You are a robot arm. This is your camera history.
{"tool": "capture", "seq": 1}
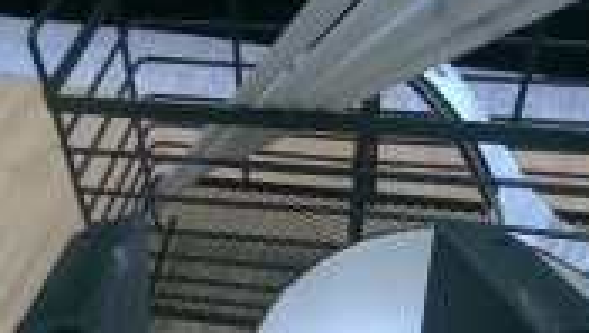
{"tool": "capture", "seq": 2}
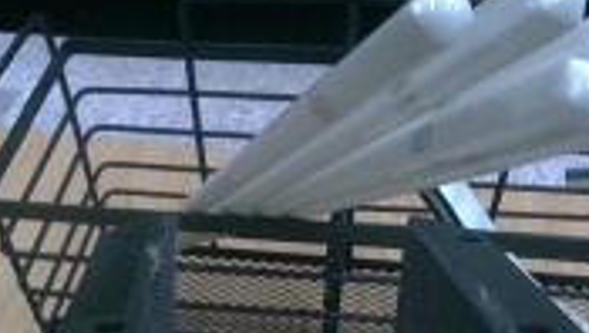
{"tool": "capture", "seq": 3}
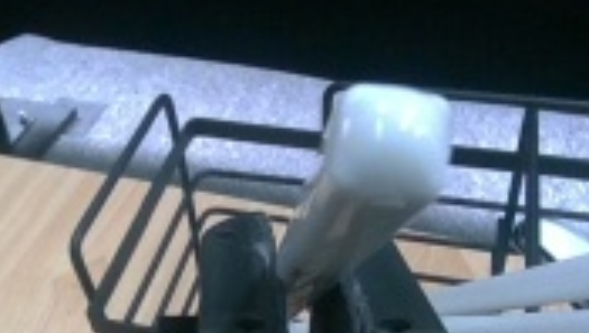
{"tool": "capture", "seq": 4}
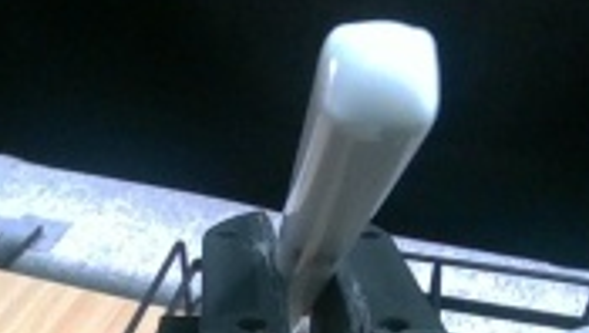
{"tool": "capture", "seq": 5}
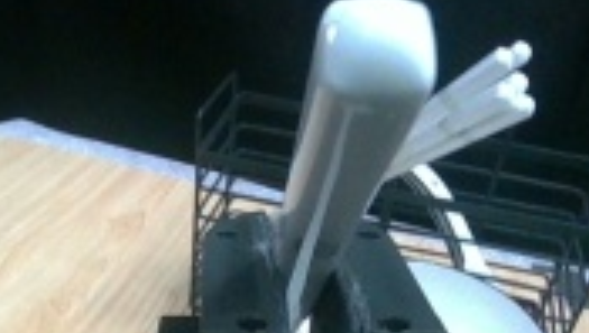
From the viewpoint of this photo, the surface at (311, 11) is 1.36 m away.
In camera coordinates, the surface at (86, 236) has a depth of 0.52 m.
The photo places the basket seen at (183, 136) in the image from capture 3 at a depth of 0.22 m.
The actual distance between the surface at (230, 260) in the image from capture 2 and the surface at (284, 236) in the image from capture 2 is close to 0.14 m.
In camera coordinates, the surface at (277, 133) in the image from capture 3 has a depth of 0.22 m.
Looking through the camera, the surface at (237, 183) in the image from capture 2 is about 0.18 m away.
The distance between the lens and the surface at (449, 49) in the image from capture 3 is 1.21 m.
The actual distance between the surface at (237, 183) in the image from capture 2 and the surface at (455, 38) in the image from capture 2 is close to 0.08 m.
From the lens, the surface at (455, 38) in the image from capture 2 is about 0.12 m away.
